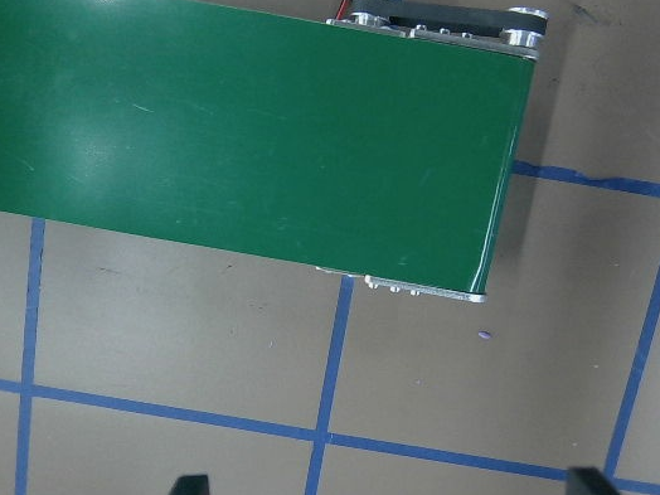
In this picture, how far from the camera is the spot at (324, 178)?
About 0.371m

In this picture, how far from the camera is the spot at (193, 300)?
About 0.462m

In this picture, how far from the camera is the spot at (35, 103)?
About 0.374m

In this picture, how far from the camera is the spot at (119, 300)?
About 0.465m

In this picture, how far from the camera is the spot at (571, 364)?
About 0.457m

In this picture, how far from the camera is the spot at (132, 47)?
About 0.367m

